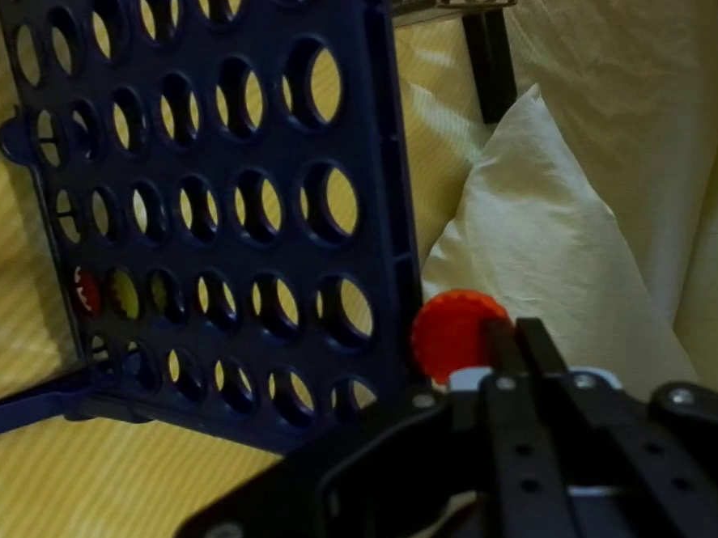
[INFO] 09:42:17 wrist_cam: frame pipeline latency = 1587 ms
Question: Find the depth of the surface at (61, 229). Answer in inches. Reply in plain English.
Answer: It's roughly 11.5 inches from the lens.

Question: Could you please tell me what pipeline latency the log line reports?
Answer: 1587 ms

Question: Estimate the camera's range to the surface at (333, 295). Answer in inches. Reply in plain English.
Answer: 7.8 inches from the camera.

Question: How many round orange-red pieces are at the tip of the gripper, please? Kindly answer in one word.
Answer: One

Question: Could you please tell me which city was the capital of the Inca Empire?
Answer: The capital of the Inca Empire was Cusco.

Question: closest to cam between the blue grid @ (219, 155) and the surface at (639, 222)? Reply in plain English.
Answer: I'd say the blue grid @ (219, 155).

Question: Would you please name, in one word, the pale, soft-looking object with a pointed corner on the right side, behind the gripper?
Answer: Pillow

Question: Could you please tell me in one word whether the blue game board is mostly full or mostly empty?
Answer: Empty

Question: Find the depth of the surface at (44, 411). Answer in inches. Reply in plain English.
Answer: 12.6 inches, roughly.

